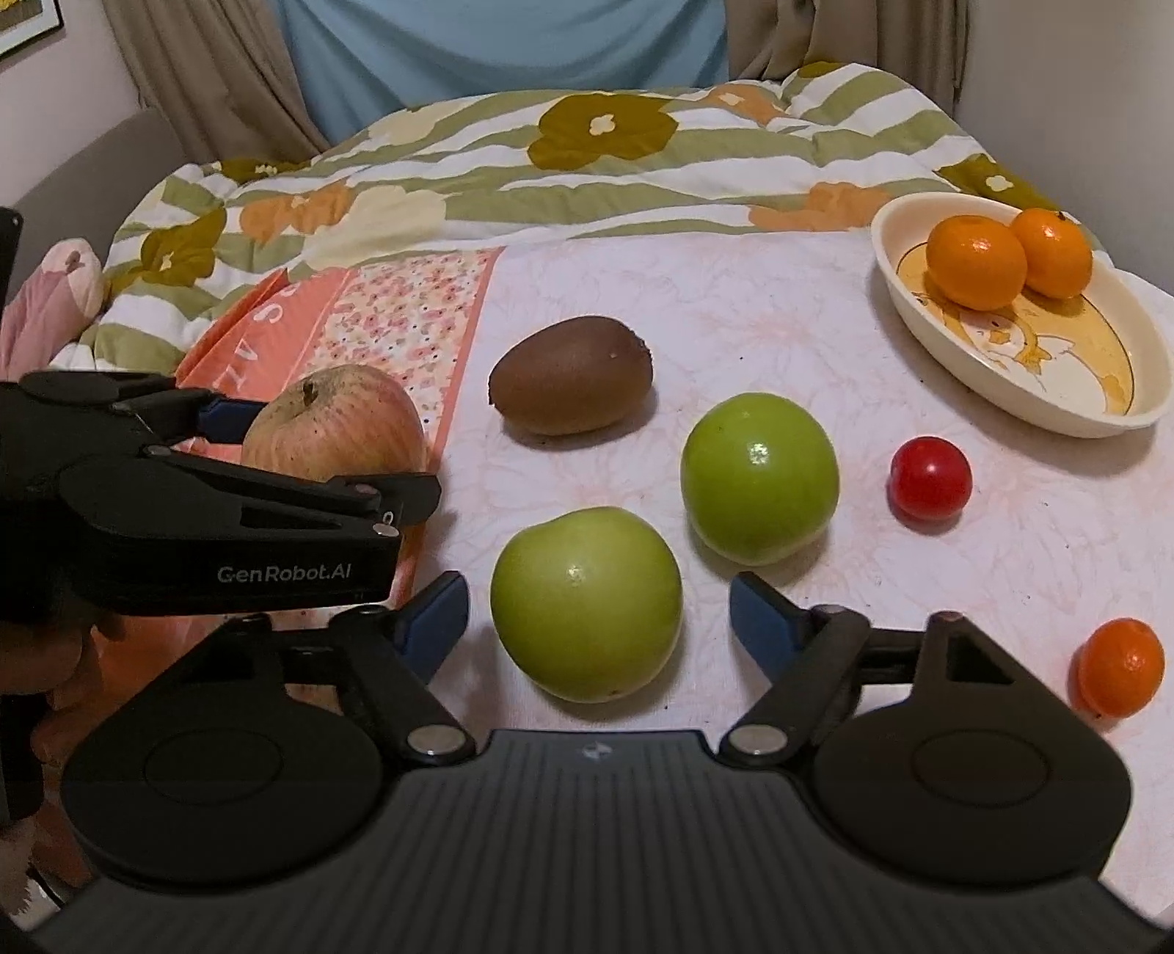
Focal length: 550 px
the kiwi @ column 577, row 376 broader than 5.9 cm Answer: Nope.
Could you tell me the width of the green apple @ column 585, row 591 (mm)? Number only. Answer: 45
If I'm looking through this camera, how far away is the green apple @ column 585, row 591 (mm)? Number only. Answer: 116
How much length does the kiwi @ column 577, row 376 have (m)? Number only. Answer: 0.067
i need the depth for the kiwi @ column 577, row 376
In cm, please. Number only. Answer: 20.8
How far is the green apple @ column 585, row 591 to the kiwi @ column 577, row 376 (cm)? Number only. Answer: 10.9
